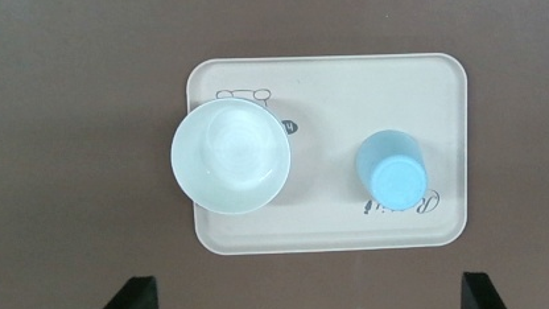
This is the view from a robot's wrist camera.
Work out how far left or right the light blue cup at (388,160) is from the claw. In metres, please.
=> right by 0.052 meters
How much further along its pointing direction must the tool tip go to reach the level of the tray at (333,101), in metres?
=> roughly 0.407 meters
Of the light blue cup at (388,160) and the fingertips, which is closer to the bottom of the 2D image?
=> the fingertips
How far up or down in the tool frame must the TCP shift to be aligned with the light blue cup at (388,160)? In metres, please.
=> down by 0.033 meters
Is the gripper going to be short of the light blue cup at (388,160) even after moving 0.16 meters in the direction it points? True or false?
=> true
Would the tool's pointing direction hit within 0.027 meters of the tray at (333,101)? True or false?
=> true
